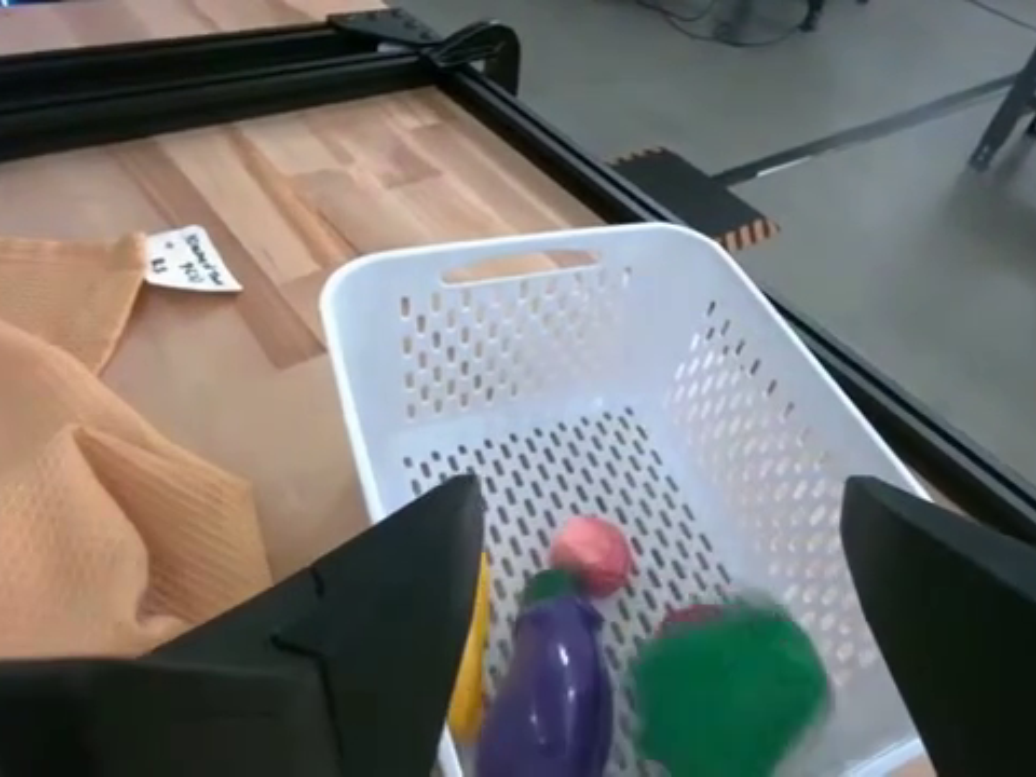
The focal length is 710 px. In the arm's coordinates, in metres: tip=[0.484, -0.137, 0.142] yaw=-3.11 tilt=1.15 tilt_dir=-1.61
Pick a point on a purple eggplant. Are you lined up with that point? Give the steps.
Purple eggplant: at (555, 674)
Spot straight below the gripper: (590, 737)
Error right in the picture ≈ -0.011 m
Error up in the picture ≈ 0.014 m
Picture right, in the arm's axes = (cos(yaw), sin(yaw)) = (cos(-3.11), sin(-3.11)) = (-1.000, -0.032)
Picture up, in the arm's axes = (-sin(yaw), cos(yaw)) = (0.032, -1.000)
Move = error right × picture right + error up × picture up = -0.011 × (-1.000, -0.032) + 0.014 × (0.032, -1.000) = (0.011, -0.014) m
Target = tip + move = (0.484, -0.137) + (0.011, -0.014) = (0.495, -0.151) m
Distance to move = √(0.011² + (-0.014)²) = 0.018 m
Lined up (within 0.02 m)? 0.018 < 0.02, so yes
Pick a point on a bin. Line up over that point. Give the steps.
Bin: at (555, 257)
Spot straight below the gripper: (590, 737)
Error right in the picture ≈ -0.022 m
Error up in the picture ≈ 0.155 m
Picture right, in the arm's axes = (cos(yaw), sin(yaw)) = (cos(-3.11), sin(-3.11)) = (-1.000, -0.032)
Picture up, in the arm's axes = (-sin(yaw), cos(yaw)) = (0.032, -1.000)
Move = error right × picture right + error up × picture up = -0.022 × (-1.000, -0.032) + 0.155 × (0.032, -1.000) = (0.027, -0.154) m
Target = tip + move = (0.484, -0.137) + (0.027, -0.154) = (0.511, -0.291) m
Distance to move = √(0.027² + (-0.154)²) = 0.156 m
Lined up to begin with (within 0.02 m)? 0.156 ≥ 0.02, so no
